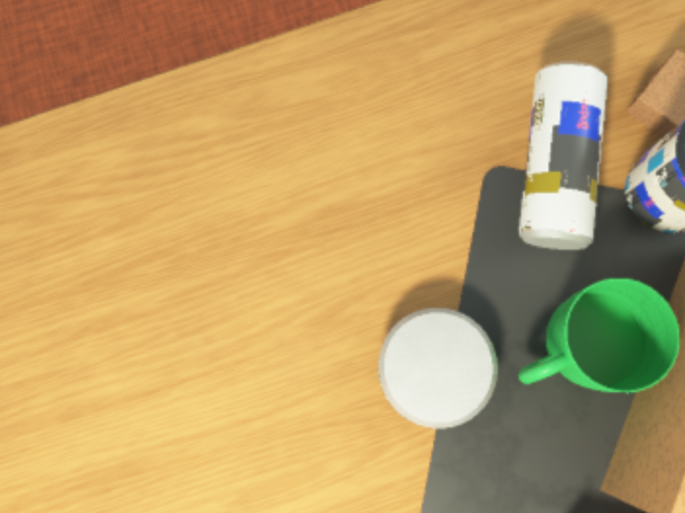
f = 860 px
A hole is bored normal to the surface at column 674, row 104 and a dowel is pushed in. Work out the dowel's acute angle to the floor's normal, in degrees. 0
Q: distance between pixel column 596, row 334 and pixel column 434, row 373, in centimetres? 12.8
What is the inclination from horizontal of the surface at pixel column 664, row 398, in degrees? 90
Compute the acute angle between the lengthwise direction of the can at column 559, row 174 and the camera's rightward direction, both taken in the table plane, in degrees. 82
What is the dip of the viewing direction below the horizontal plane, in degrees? 82
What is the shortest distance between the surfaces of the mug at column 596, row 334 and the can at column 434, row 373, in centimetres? 1.5
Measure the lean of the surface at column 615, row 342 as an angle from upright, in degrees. 90
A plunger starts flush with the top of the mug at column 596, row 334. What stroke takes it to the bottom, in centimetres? 7.0
